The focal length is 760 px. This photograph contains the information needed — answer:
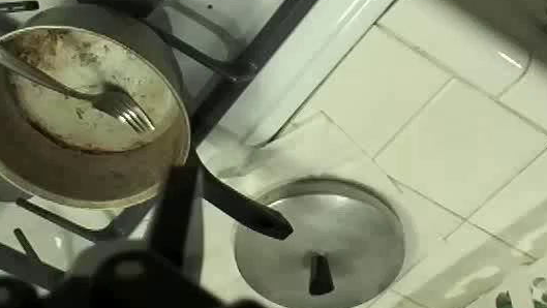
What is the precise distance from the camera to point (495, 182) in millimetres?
664

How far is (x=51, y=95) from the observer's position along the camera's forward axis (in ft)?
1.946

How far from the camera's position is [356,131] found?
2.083ft

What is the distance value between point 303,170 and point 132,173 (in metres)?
0.148

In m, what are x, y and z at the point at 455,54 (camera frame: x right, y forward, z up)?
(0.141, 0.583, 0.078)

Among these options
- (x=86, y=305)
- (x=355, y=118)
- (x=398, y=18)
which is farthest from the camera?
(x=355, y=118)

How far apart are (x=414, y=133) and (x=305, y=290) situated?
0.189m

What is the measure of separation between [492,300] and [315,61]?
30.5cm

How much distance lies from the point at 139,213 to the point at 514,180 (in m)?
0.339

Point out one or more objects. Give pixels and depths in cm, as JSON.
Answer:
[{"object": "fork", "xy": [56, 84], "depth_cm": 54.9}]

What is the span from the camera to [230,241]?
713mm

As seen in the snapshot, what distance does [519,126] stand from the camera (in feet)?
2.048

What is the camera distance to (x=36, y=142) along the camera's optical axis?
0.607m

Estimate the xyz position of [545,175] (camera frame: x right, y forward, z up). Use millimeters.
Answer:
(234, 657, -17)

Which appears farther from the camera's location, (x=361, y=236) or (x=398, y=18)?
(x=361, y=236)

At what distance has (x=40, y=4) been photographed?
581 millimetres

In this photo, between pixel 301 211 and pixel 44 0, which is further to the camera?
pixel 301 211

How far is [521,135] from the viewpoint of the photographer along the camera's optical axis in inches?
24.82
